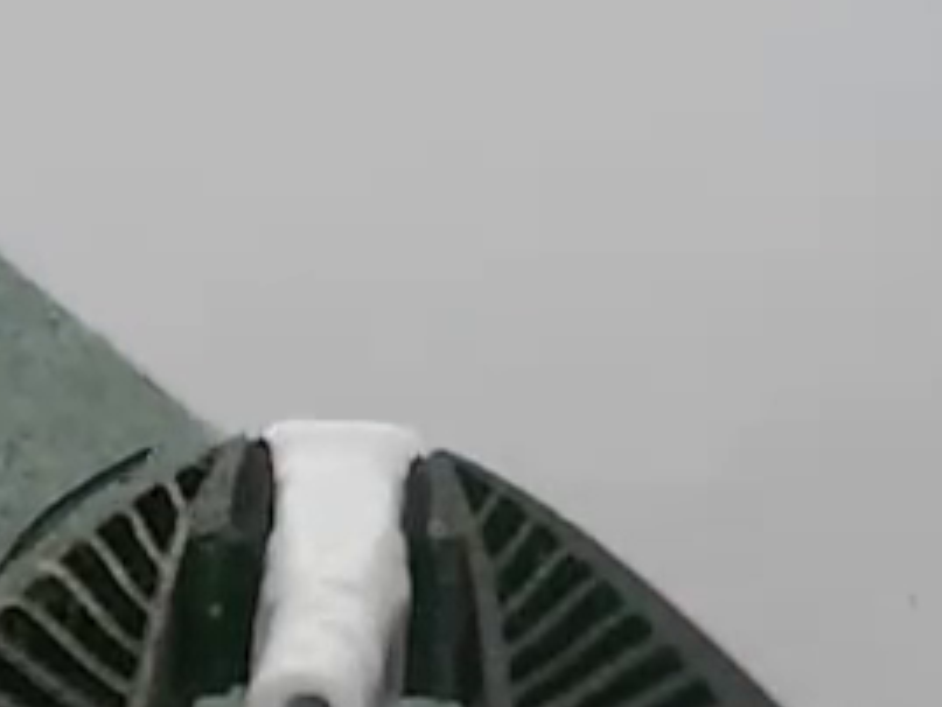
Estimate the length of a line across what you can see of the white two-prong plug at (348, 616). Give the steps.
Physical size ≈ 1.1 cm
Opposite edges: (259, 609), (405, 621)
Size in pixels = √((405 − 259)² + (621 − 609)²) = 146 px
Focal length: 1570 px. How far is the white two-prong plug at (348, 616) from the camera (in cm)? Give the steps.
Distance from the camera = focal length × physical size ÷ size in pixels = 1570 × 1.1 ÷ 146 = 11.8 cm
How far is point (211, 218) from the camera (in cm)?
59.1
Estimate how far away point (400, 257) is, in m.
0.567
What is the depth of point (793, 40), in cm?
50.2
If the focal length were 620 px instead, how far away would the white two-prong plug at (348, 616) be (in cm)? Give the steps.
Distance from the camera = focal length × physical size ÷ size in pixels = 620 × 1.1 ÷ 146 = 4.7 cm
